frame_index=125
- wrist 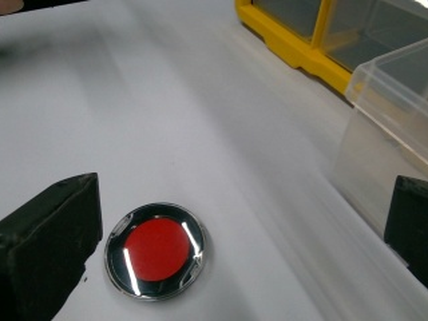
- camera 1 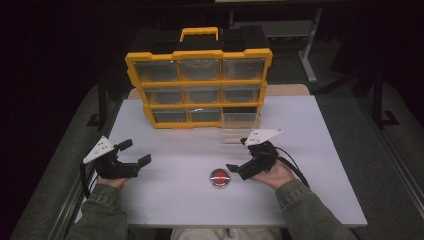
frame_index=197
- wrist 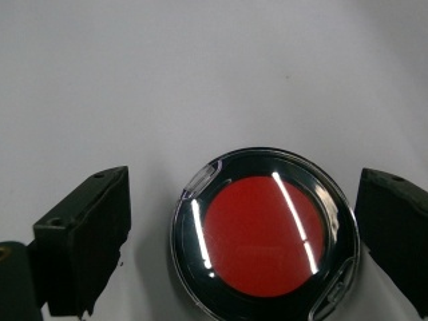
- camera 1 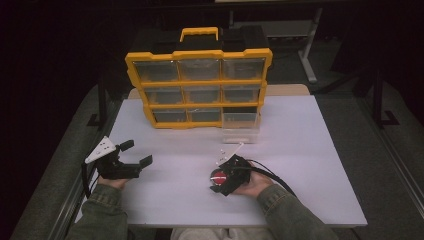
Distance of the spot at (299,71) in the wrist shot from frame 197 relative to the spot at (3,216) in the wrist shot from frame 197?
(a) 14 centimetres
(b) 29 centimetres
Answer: a
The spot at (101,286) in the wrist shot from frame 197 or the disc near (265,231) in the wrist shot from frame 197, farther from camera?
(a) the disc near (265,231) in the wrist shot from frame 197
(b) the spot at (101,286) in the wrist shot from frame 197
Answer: a
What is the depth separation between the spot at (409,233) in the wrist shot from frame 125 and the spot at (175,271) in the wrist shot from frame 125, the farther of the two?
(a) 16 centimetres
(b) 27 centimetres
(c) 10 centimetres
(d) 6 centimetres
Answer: c
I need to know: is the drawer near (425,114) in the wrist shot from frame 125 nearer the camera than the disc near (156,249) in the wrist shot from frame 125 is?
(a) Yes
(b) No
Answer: a
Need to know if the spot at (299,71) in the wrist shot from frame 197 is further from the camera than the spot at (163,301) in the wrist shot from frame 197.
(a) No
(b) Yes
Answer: b
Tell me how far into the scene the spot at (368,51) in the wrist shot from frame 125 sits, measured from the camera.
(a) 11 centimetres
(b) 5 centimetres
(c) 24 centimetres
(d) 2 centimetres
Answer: c
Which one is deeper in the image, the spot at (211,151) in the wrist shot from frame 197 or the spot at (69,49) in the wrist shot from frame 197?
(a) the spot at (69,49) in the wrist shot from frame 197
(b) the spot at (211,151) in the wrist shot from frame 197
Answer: a
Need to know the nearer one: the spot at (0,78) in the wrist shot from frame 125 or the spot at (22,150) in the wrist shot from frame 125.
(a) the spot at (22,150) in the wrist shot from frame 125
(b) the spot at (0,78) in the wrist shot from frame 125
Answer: a
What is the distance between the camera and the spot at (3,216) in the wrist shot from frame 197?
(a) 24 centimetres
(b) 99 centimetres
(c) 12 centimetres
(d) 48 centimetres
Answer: c
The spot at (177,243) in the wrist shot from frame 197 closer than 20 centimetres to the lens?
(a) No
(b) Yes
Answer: b
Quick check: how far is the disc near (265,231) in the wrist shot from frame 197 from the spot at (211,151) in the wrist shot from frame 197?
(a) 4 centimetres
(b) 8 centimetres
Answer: a
